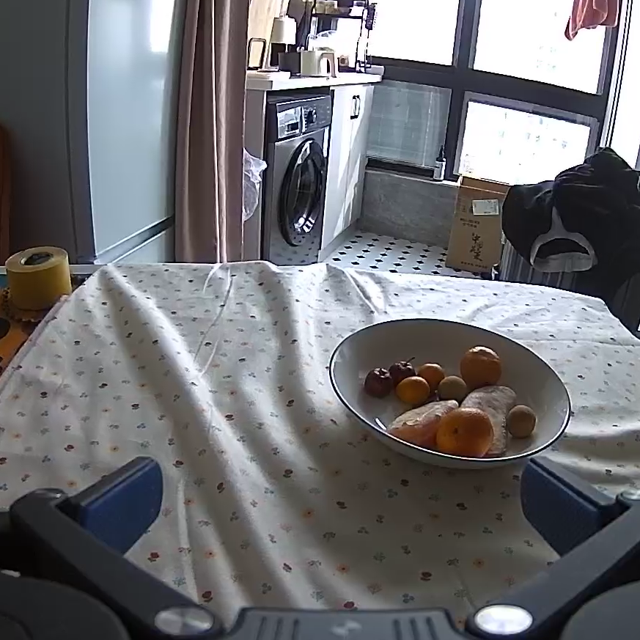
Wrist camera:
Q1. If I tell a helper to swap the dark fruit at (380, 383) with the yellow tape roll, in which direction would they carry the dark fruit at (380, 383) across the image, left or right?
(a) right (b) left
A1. (b) left

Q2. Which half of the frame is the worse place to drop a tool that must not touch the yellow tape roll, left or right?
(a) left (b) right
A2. (a) left

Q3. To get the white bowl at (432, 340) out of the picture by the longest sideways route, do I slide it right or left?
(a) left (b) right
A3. (a) left

